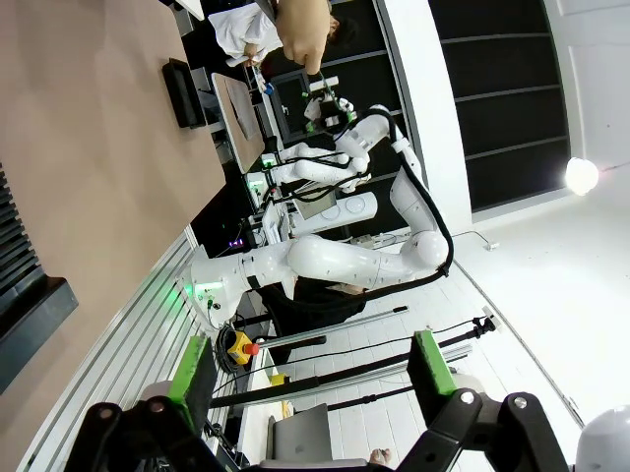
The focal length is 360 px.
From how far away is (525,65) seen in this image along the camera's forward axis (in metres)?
4.223

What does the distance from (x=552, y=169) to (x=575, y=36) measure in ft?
7.393

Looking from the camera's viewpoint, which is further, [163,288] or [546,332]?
[546,332]

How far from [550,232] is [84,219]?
201.82 inches

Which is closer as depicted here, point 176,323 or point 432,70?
point 176,323

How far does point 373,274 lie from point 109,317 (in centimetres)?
70.3

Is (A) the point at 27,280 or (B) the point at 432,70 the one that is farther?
(B) the point at 432,70

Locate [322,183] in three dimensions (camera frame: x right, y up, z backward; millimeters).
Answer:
(49, 360, -2188)

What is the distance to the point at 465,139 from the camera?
15.399 ft

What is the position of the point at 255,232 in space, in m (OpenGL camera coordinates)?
(-0.362, 0.055, -2.169)

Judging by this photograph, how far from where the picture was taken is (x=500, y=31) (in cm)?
402.7

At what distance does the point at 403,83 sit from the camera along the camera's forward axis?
4.279 m

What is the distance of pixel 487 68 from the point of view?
4.264 meters

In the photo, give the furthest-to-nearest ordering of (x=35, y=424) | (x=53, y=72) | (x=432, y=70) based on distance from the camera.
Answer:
(x=432, y=70), (x=53, y=72), (x=35, y=424)

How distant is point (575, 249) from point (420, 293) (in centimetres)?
210.2

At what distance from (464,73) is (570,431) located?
4479 millimetres

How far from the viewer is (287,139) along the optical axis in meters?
4.644

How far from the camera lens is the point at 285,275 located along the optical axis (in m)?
0.980

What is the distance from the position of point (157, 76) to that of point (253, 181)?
4.332 feet

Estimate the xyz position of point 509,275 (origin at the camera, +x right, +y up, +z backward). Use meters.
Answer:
(2.245, -0.396, -3.679)

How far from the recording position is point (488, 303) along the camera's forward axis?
335.6 centimetres

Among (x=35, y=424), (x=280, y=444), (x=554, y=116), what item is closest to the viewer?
(x=35, y=424)

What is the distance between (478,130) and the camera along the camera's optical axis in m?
4.641
